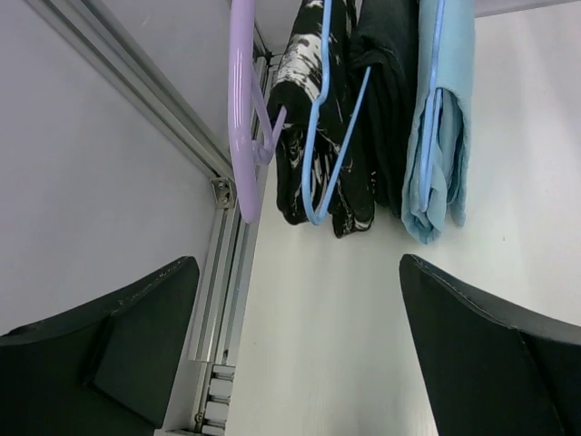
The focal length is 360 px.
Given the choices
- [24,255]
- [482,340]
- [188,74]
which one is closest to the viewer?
[482,340]

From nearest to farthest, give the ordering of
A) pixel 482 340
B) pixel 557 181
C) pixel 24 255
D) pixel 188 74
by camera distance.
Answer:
pixel 482 340 < pixel 24 255 < pixel 557 181 < pixel 188 74

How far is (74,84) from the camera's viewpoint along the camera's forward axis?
359 millimetres

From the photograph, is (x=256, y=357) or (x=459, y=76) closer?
(x=459, y=76)

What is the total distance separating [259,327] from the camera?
1.630 ft

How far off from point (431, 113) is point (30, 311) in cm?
38.0

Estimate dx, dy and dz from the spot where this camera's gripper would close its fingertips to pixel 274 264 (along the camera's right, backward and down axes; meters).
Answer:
(-0.032, -0.384, 0.050)

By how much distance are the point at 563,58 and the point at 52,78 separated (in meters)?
0.694

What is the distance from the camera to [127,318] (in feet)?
0.293

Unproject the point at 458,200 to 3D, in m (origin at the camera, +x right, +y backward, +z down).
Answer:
(0.190, -0.410, -0.021)

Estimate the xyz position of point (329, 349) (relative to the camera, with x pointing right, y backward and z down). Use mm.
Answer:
(45, -460, 170)

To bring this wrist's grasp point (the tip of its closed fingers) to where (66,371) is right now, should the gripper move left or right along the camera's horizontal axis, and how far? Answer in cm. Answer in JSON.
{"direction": "left", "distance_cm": 4.4}

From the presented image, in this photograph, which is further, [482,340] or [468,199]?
[468,199]

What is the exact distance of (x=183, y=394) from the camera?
1.645ft

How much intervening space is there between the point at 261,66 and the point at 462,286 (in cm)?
71.3

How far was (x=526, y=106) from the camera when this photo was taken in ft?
1.738

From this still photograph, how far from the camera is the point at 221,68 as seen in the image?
0.636m

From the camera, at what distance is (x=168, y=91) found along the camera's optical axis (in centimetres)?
44.4

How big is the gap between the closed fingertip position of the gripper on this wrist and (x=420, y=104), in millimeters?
200

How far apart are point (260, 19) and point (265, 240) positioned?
44.6 cm

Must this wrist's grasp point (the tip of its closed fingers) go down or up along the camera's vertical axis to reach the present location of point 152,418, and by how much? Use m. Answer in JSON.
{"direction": "down", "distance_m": 0.041}

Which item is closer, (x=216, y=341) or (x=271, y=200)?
(x=216, y=341)

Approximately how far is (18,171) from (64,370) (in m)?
0.317

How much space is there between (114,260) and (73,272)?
0.180 feet

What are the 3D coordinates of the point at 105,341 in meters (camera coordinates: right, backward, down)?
(-0.043, -0.080, 0.028)

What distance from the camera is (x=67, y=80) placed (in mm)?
351

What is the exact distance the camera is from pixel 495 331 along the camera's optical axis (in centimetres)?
7.8
